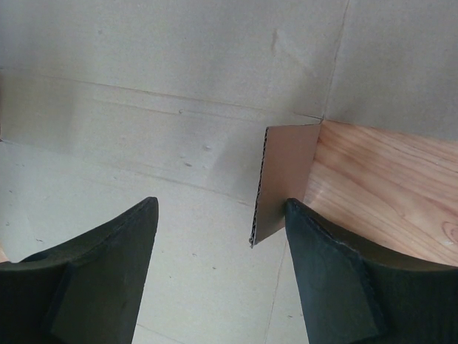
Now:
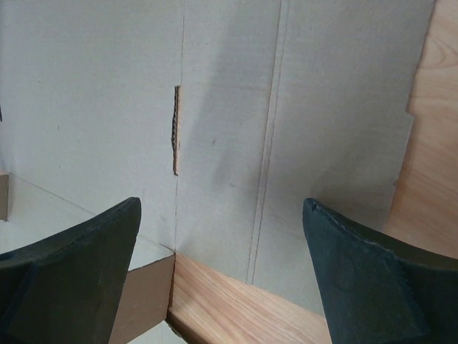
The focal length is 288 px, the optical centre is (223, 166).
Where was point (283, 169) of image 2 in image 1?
out of view
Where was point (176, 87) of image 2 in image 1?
out of view
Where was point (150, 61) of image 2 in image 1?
out of view
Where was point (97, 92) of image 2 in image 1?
out of view
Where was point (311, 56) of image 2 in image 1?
out of view
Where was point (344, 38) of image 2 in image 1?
out of view
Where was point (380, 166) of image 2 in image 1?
out of view
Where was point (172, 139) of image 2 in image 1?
out of view
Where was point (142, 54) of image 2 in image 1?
out of view
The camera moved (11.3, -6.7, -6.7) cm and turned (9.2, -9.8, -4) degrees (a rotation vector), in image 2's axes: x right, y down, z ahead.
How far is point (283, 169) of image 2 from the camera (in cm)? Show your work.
Same point in image 1: out of view, so can't triangulate
Depth by eye: about 15.8 cm
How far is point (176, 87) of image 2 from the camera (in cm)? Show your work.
Same point in image 1: out of view, so can't triangulate
Depth by eye: about 18.4 cm
